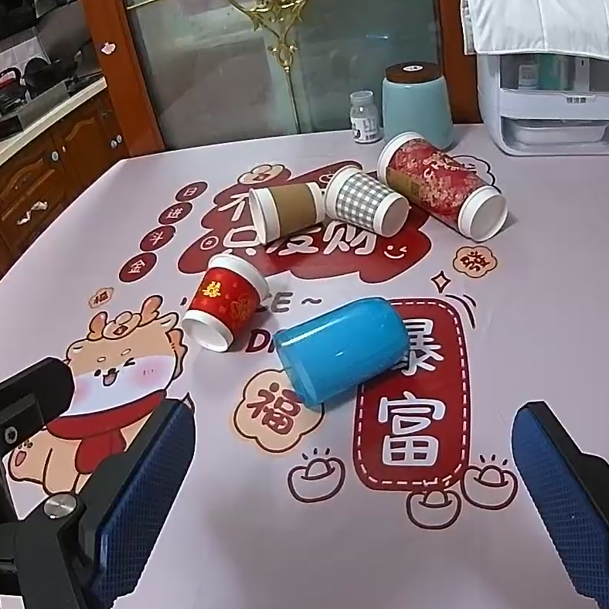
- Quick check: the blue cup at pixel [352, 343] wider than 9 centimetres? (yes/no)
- no
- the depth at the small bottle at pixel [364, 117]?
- 78.6 centimetres, roughly.
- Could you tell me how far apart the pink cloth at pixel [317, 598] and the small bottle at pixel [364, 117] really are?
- roughly 72.1 centimetres
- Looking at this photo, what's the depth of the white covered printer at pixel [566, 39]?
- It's 55.0 centimetres away.
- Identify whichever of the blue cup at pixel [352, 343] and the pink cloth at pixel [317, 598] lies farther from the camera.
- The blue cup.
